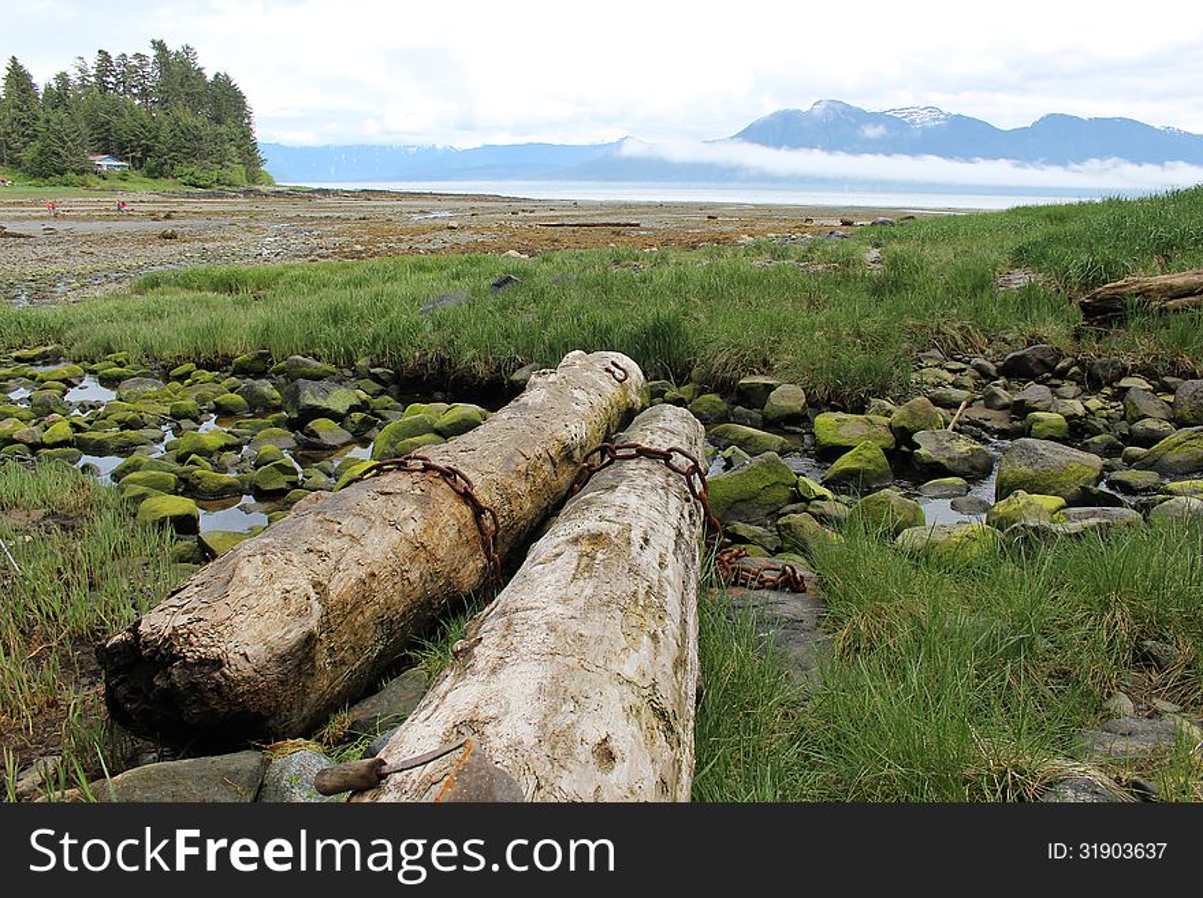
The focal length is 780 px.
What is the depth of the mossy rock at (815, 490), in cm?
536.3
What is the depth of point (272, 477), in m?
6.035
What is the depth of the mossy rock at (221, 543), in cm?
452.3
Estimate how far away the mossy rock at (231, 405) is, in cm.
832.0
